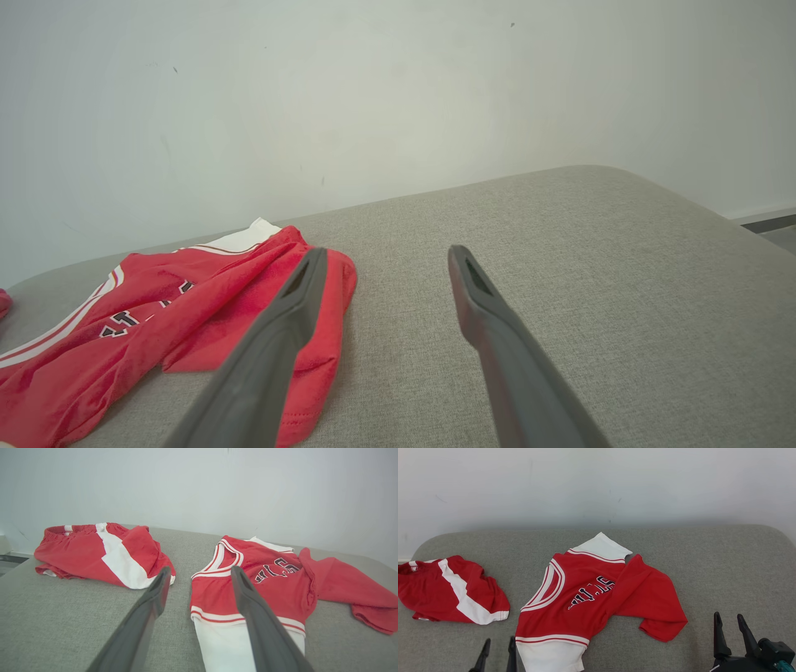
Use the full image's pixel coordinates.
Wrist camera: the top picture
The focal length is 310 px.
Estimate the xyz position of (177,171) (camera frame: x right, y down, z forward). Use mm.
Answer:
(-424, -98, 583)

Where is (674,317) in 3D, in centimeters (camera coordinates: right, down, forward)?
(19.1, 6.6, 20.4)

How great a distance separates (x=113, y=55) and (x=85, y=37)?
5.2 centimetres

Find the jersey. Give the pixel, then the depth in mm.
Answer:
(186, 305), 245 mm

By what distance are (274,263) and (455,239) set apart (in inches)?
6.97

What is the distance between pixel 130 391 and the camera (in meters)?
0.224

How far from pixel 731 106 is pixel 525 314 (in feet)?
2.321

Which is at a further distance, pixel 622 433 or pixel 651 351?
pixel 651 351

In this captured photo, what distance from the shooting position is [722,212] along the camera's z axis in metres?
0.662

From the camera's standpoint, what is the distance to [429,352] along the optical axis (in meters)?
0.212

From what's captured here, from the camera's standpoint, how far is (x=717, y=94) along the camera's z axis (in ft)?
1.789

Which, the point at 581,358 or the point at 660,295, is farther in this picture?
the point at 660,295

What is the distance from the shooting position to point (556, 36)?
501 millimetres

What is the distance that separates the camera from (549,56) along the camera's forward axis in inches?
20.23

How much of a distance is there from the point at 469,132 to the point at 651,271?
392mm

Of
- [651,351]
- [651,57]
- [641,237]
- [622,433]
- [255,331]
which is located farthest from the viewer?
[651,57]

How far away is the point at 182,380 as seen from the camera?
0.740 feet

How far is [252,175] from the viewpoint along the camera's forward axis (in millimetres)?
591
